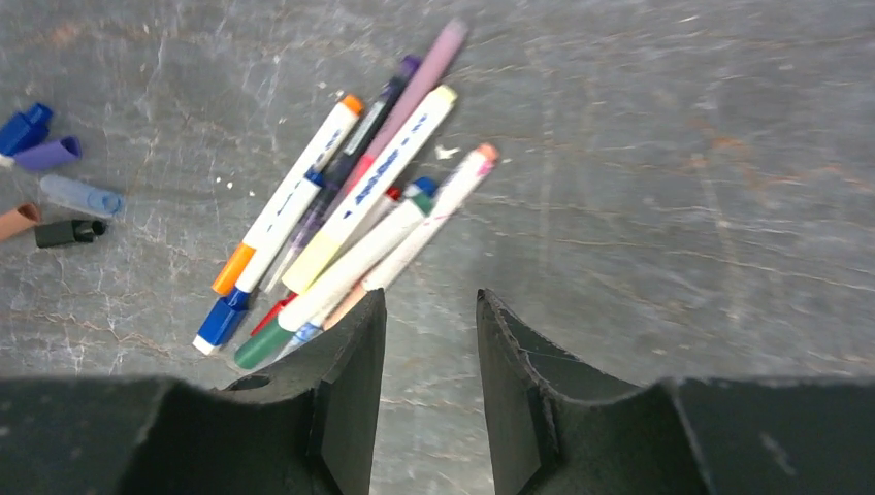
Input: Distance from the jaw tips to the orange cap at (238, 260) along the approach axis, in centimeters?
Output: 5.8 cm
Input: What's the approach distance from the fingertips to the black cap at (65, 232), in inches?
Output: 3.0 in
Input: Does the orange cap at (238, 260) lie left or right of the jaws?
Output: left
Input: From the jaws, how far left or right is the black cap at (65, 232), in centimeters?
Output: left by 19.9 cm
